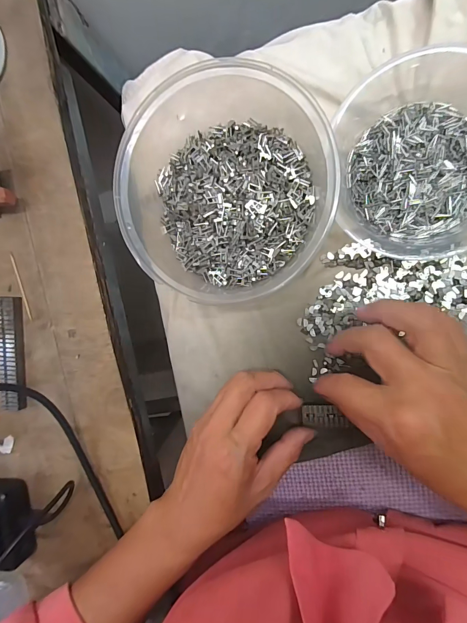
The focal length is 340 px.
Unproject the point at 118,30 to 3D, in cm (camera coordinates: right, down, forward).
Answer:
(-12.1, -29.6, 36.1)

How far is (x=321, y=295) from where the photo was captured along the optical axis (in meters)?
0.26

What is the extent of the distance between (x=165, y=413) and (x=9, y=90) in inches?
12.69

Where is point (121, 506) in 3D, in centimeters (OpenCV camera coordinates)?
(-9.6, 16.7, 28.7)

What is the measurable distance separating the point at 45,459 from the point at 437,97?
1.402 ft

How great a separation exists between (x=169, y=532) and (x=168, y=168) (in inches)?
10.04

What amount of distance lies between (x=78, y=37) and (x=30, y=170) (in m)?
0.14

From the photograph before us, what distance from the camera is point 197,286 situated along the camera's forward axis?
8.97 inches

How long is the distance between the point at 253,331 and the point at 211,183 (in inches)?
4.62

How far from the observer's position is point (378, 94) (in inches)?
9.80

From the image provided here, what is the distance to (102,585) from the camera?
0.767 ft

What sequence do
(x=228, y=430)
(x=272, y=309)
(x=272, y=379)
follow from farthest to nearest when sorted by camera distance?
(x=272, y=309), (x=272, y=379), (x=228, y=430)

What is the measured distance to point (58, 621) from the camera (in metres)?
0.22

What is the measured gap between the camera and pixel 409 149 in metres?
0.23

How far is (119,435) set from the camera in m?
0.28

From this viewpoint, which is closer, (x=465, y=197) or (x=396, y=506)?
(x=465, y=197)

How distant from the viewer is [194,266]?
0.24 m

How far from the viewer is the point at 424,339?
19.0 centimetres

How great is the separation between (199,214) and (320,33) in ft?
0.57

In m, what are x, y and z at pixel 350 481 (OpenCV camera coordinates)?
(0.095, 0.139, 0.271)

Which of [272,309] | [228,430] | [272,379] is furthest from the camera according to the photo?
[272,309]

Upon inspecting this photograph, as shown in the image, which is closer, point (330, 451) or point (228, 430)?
point (228, 430)

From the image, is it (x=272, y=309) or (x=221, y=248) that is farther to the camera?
(x=272, y=309)
